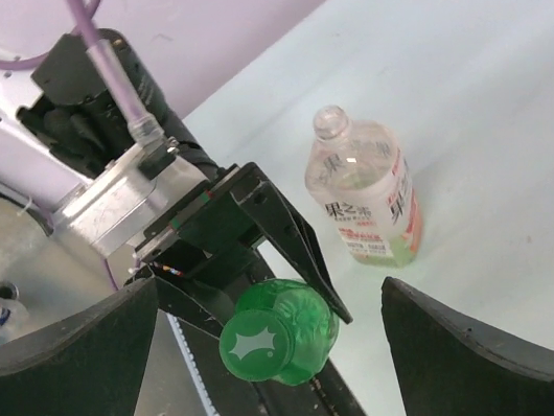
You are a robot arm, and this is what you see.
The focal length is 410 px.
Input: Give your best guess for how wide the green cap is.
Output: About 30 millimetres
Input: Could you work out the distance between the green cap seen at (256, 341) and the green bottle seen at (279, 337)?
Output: About 9 millimetres
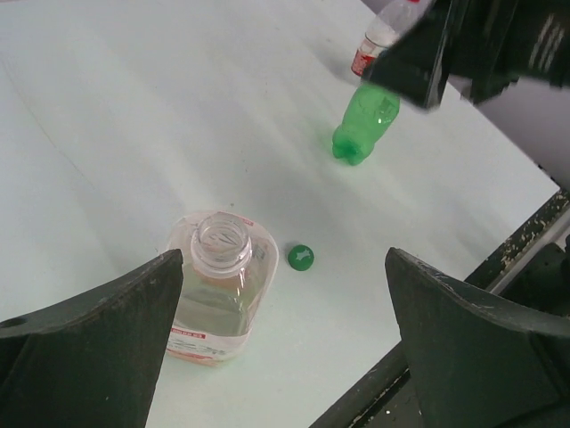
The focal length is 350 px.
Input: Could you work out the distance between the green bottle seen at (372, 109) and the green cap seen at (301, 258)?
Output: About 200 millimetres
